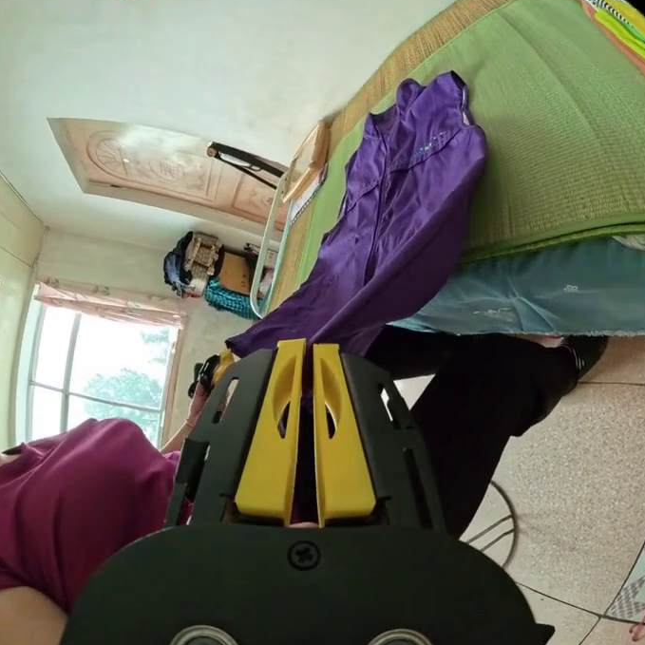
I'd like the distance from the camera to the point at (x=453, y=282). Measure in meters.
0.41 m
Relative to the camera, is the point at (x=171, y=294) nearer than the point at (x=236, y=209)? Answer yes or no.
No
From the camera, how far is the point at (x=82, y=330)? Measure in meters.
2.57 m
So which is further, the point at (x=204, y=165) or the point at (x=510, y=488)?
The point at (x=204, y=165)
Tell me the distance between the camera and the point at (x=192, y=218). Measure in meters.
2.18 m
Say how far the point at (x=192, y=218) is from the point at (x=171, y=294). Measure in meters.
1.12 m
